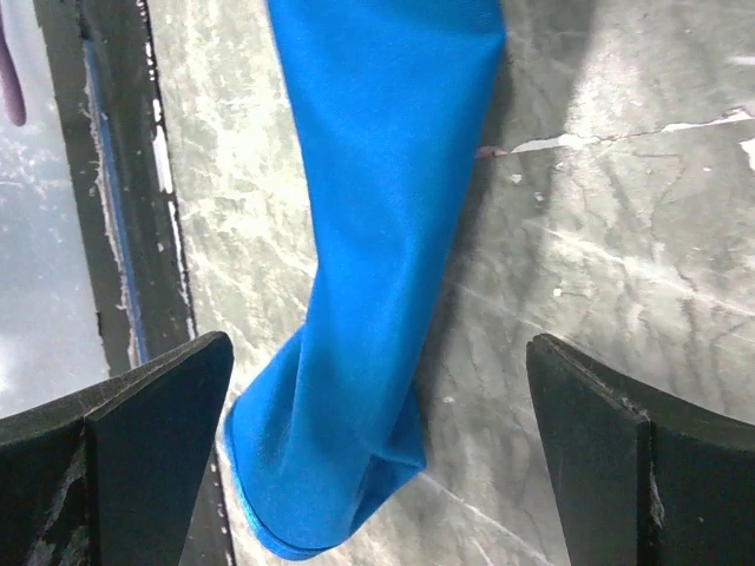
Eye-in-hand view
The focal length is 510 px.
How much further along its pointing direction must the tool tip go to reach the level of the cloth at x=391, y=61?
1.9 inches forward.

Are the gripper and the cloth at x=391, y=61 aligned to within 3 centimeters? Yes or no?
no

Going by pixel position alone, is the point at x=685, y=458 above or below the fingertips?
Below.

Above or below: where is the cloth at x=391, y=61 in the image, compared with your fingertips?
Above.

